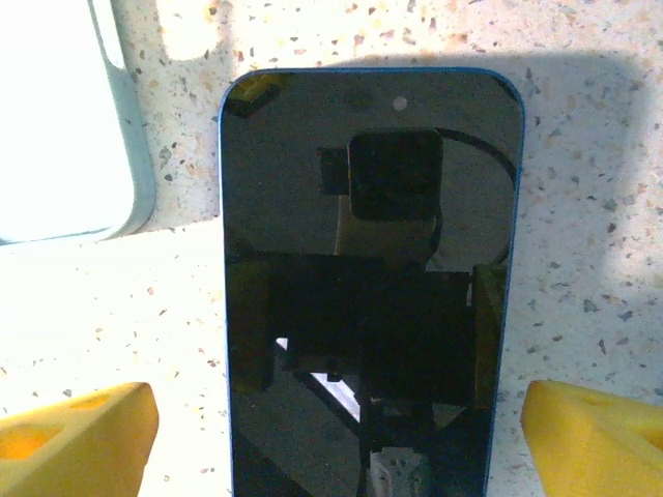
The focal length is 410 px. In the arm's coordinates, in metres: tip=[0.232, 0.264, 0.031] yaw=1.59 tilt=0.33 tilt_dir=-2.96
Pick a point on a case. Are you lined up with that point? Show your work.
Case: pixel (62, 114)
Spot straight below the gripper: (342, 372)
Offset right in the picture ≈ -0.075 m
Offset up in the picture ≈ 0.069 m
Picture right, in the arm's axes = (cos(yaw), sin(yaw)) = (cos(1.59), sin(1.59)) = (-0.019, 1.000)
Picture up, in the arm's axes = (-sin(yaw), cos(yaw)) = (-1.000, -0.019)
Move = offset right · picture right + offset up · picture up = -0.075 · (-0.019, 1.000) + 0.069 · (-1.000, -0.019) = (-0.068, -0.076) m
Target = tip + move = (0.232, 0.264) + (-0.068, -0.076) = (0.164, 0.188) m
Length of the move = √((-0.068)² + (-0.076)²) = 0.102 m
Lined up (within 0.02 m)? 0.102 ≥ 0.02, so no
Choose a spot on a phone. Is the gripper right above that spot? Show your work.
Phone: pixel (368, 290)
Spot straight below the gripper: (342, 372)
Offset right in the picture ≈ 0.007 m
Offset up in the picture ≈ 0.023 m
Picture right, in the arm's axes = (cos(yaw), sin(yaw)) = (cos(1.59), sin(1.59)) = (-0.019, 1.000)
Picture up, in the arm's axes = (-sin(yaw), cos(yaw)) = (-1.000, -0.019)
Move = offset right · picture right + offset up · picture up = 0.007 · (-0.019, 1.000) + 0.023 · (-1.000, -0.019) = (-0.023, 0.007) m
Target = tip + move = (0.232, 0.264) + (-0.023, 0.007) = (0.209, 0.271) m
Length of the move = √((-0.023)² + 0.007²) = 0.024 m
Lined up (within 0.02 m)? 0.024 ≥ 0.02, so no
